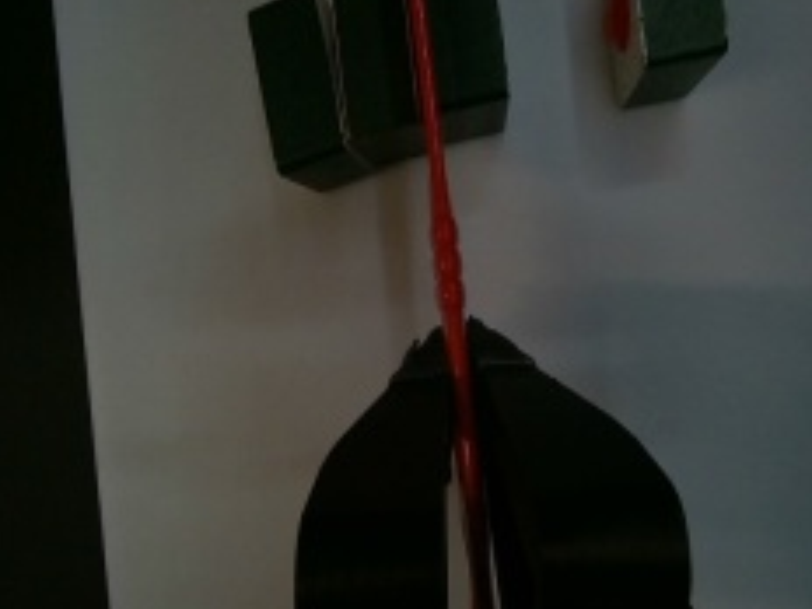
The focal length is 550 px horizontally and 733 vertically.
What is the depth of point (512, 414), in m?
0.095
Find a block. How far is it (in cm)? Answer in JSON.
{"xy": [292, 33], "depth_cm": 14.9}
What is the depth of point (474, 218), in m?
0.178
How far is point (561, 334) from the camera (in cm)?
17.6
